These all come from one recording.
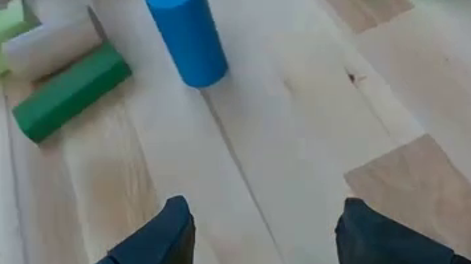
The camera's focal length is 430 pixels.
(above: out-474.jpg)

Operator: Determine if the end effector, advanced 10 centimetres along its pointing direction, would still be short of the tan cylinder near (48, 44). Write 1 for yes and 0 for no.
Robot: 1
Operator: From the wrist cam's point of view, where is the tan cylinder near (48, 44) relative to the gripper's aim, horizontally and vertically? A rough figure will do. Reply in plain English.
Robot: Jog 12 centimetres left and 2 centimetres up.
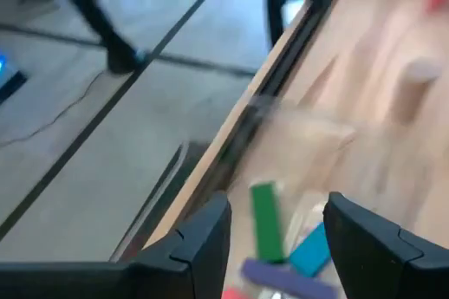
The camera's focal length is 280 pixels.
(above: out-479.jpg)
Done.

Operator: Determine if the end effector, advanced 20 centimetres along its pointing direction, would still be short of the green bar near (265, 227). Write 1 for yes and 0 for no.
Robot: 0
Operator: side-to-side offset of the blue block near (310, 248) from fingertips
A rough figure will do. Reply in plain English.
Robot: Looks like 4 centimetres right.
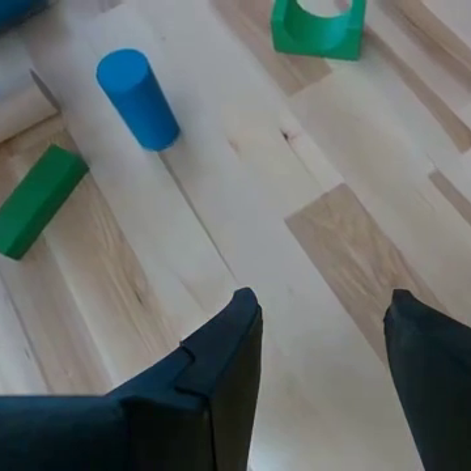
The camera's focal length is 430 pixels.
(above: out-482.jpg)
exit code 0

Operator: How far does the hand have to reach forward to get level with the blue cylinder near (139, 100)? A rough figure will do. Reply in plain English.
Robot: 15 centimetres in the pointing direction.
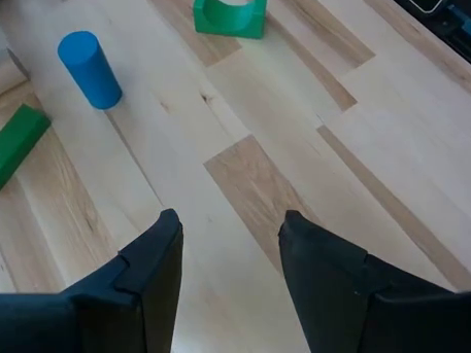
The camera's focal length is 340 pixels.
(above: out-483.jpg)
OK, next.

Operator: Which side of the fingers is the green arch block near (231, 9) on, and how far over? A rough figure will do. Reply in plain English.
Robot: My estimate is 2 centimetres right.
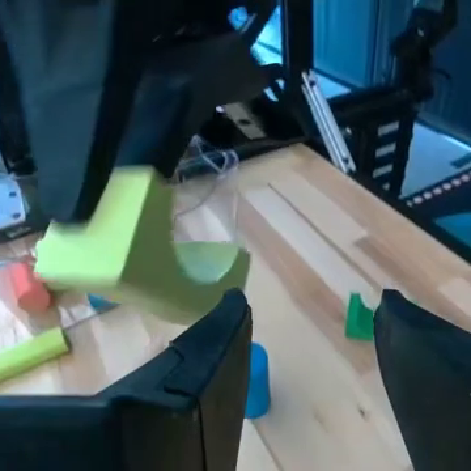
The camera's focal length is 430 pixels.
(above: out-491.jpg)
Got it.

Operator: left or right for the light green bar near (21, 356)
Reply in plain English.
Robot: Left.
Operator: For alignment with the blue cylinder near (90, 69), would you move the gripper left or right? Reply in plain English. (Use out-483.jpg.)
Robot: Left, I think.
